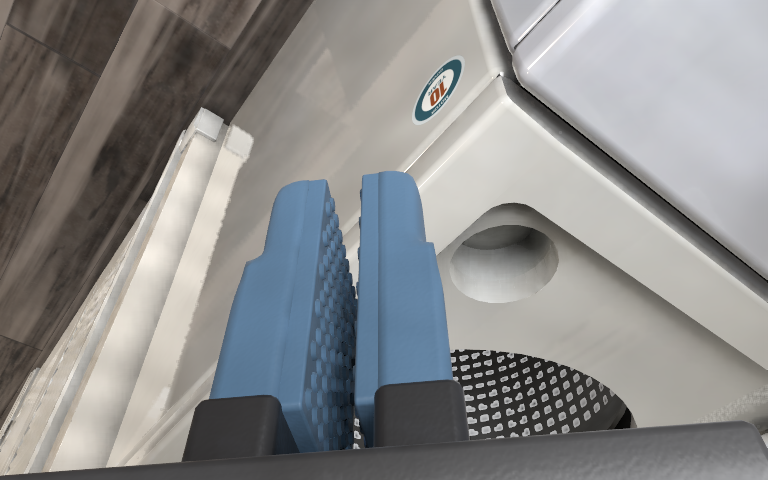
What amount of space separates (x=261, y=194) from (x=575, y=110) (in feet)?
1.607

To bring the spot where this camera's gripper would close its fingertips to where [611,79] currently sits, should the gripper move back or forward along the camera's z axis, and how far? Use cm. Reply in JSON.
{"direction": "forward", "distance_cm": 20.1}

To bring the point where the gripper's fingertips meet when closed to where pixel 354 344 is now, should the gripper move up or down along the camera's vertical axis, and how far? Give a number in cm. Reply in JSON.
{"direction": "down", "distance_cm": 2.1}

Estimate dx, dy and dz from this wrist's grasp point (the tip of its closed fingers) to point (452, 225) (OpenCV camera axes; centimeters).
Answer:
(5.0, -1.1, 26.9)

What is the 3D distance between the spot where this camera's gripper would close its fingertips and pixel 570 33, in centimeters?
23.8

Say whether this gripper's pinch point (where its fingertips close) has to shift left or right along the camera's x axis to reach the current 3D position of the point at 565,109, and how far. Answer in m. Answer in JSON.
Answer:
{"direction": "right", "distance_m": 0.108}

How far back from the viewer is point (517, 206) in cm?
41.0

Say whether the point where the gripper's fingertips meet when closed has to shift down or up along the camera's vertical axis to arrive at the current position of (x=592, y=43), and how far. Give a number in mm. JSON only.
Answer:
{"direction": "up", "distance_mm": 104}

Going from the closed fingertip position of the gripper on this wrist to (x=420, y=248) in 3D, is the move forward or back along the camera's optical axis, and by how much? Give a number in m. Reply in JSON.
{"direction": "back", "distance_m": 0.032}

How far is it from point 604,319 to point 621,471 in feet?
1.490

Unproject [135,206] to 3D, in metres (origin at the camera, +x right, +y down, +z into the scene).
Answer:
(-0.641, -0.086, 1.569)

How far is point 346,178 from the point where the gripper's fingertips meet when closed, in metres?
0.389

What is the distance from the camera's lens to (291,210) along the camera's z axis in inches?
4.38

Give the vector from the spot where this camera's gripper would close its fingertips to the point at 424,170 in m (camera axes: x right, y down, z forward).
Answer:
(0.031, -0.046, 0.257)

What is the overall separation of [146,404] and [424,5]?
555mm

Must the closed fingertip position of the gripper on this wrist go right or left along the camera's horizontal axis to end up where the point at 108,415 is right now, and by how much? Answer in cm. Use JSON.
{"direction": "left", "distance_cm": 37.0}

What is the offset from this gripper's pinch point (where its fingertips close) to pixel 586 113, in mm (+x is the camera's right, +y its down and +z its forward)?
(120, -73, 215)

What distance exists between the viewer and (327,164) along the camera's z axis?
58.2 centimetres

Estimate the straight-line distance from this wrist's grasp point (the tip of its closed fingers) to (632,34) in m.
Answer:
0.252

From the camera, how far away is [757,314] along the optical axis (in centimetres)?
45.2
